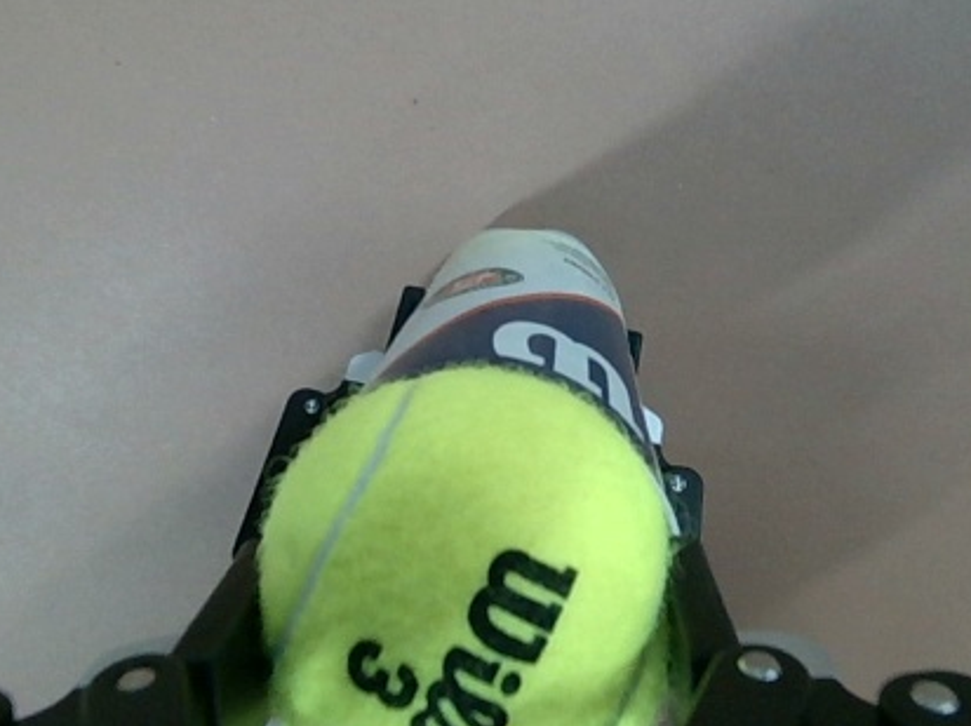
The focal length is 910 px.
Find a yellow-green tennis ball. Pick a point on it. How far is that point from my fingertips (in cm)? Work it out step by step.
Where the fingertips would meet: at (472, 574), depth ≈ 16.4 cm
Yellow-green tennis ball: at (466, 532), depth ≈ 12.0 cm
Forward = object depth - fingertip depth = 12.0 - 16.4 = -4.4 cm
Right of the fingertips ≈ 0.2 cm
Down from the fingertips ≈ -2.2 cm
Total distance = sqrt(forward^2 + right^2 + down^2) = sqrt((-4.4)^2 + 0.2^2 + (-2.2)^2) = 4.9 cm
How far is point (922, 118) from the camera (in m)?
0.35
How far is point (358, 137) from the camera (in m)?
0.36
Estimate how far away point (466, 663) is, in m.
0.12
